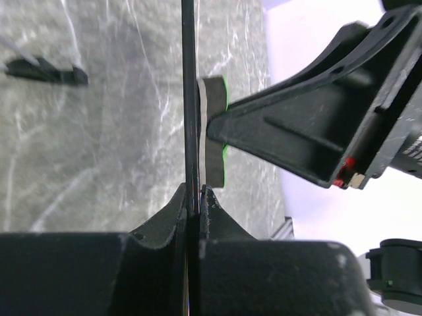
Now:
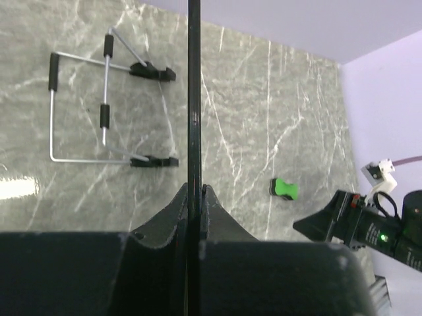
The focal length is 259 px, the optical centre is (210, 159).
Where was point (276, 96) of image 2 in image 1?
[206, 24]
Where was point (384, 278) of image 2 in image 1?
[290, 218]
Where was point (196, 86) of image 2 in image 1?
moved
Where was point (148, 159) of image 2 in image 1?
[37, 62]
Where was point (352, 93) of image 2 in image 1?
[274, 42]
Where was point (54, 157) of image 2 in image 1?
out of view
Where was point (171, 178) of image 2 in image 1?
[78, 103]
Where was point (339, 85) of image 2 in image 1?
[264, 31]
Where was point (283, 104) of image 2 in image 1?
[213, 35]
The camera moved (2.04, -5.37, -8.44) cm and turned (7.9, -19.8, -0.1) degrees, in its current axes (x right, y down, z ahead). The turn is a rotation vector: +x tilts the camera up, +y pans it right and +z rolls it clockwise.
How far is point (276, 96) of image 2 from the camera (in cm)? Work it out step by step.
Match in image 1: (206, 24)
Lens distortion: small
Without the rotation = (206, 24) rotated by (-7.9, 19.8, 0.1) degrees = (296, 61)
Parallax in y = 61 - 96 = -35 px
Pixels from centre = 61 - 159 = -98 px
Depth = (focal length × move down - pixels from centre × move ahead) / parallax = (259 × (-5.37) - (-98) × (-8.44)) / (-35) = (-1390.83 - 827.12) / (-35) = -2217.95 / (-35) = 63.4 cm
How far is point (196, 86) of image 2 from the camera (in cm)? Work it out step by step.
Match in image 1: it moved, so can't triangulate
Depth by eye ≈ 10.9 cm
